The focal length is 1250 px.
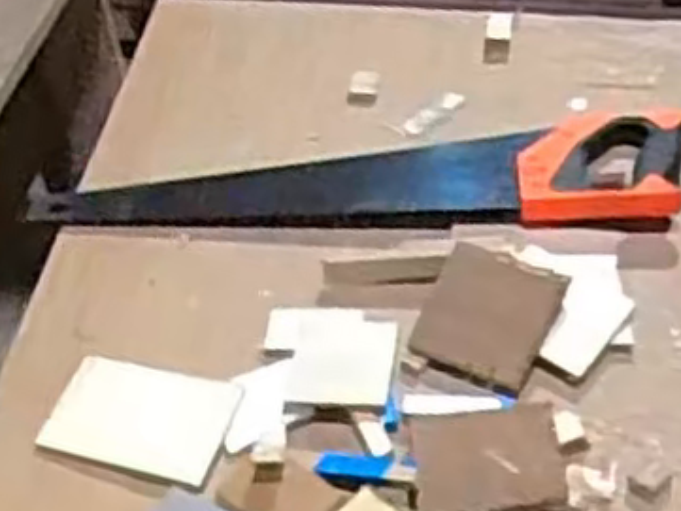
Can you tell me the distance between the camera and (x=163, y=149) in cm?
102.1

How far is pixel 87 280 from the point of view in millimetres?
943

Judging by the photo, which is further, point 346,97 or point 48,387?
point 346,97

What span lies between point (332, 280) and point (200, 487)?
187 millimetres

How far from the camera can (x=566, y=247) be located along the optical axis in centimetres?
92.0

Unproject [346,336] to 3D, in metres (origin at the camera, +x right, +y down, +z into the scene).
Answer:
(0.004, 0.057, 0.887)

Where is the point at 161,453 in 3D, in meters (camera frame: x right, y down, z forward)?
(-0.118, 0.131, 0.841)

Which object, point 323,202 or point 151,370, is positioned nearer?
point 151,370

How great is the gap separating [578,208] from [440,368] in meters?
0.169

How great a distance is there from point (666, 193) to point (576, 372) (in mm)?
159

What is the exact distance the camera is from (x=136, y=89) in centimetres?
107.6

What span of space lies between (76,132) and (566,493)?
2.619ft

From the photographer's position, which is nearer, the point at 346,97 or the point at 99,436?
the point at 99,436

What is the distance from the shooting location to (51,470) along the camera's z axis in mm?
840

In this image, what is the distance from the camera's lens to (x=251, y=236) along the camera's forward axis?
3.171 feet

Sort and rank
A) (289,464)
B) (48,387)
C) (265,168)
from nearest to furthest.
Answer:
(289,464) → (48,387) → (265,168)

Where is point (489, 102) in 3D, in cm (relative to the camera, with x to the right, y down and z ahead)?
(12.6, -12.9, 104.8)

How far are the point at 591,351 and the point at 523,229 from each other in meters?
0.123

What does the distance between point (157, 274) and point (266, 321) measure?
107 millimetres

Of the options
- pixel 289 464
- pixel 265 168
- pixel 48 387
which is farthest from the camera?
pixel 265 168

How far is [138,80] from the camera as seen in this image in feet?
3.549

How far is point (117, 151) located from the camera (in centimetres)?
101.2

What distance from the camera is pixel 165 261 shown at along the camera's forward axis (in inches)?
37.48
